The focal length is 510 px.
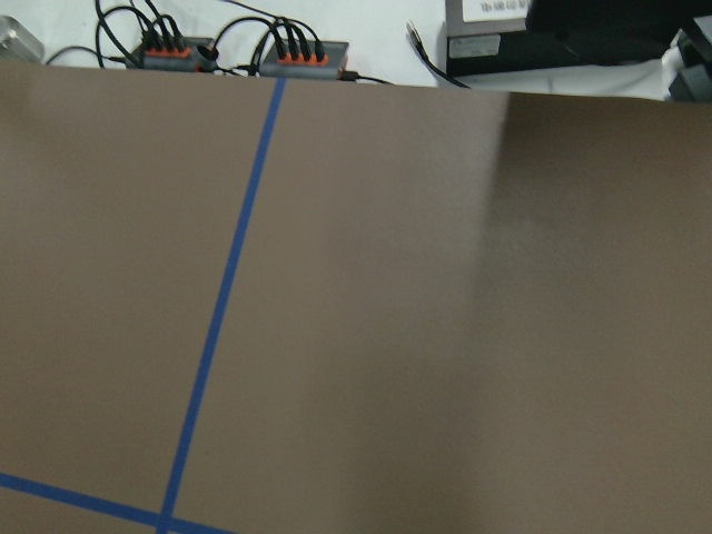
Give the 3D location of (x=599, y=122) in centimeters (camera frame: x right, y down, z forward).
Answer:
(20.1, -11.9, 42.8)

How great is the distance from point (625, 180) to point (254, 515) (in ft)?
1.284

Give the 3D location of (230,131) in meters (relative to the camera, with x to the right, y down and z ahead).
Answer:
(-0.119, -0.126, 0.485)

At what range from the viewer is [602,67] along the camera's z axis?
55.3 cm

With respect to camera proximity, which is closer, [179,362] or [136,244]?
[179,362]

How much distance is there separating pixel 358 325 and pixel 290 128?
19.5cm

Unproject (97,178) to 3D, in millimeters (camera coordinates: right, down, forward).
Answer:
(-251, -84, 496)

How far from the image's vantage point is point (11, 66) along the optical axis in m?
0.552

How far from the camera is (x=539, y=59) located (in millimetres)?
544

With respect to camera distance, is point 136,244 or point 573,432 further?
point 136,244

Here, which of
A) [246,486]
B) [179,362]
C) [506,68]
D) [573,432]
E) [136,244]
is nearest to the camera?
[573,432]

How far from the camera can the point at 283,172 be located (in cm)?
46.5

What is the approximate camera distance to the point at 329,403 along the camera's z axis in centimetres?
40.4

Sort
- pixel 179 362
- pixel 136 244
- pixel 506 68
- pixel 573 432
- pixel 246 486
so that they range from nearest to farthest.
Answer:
1. pixel 573 432
2. pixel 246 486
3. pixel 179 362
4. pixel 136 244
5. pixel 506 68

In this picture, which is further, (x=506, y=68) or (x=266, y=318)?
(x=506, y=68)

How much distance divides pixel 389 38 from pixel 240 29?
0.626 feet

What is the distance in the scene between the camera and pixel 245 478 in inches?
15.69

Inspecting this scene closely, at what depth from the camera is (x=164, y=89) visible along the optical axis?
1.678ft

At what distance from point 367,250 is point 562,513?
241 millimetres

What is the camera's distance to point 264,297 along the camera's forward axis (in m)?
0.436

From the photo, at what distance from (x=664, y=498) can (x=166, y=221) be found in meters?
0.451

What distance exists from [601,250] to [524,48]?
249 mm

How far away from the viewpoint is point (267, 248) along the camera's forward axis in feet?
1.468
